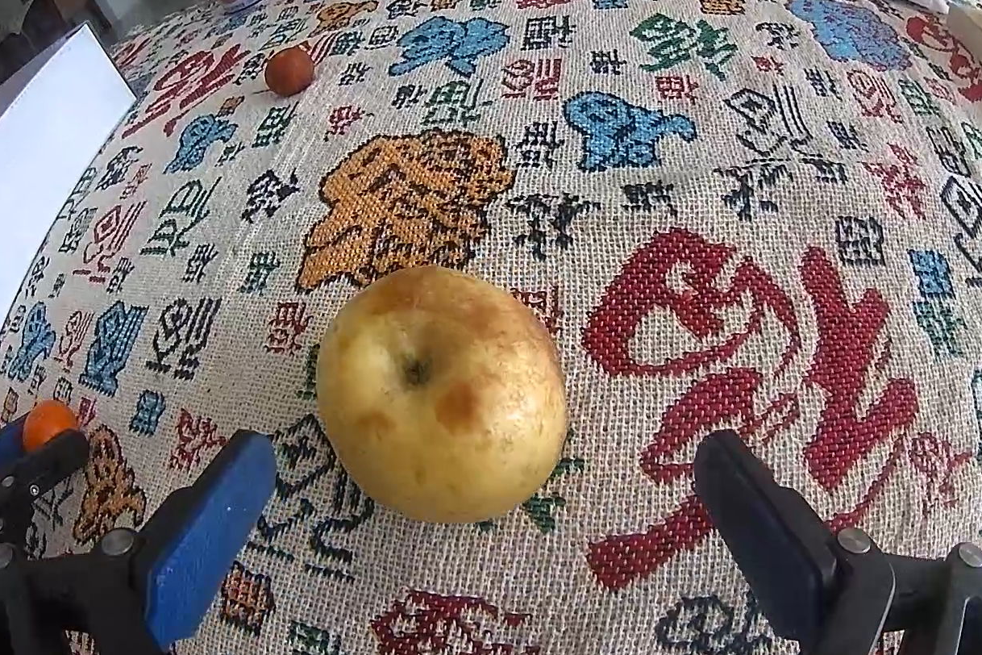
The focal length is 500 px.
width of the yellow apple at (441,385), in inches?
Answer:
2.3in
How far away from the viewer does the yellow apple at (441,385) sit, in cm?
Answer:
10.6cm
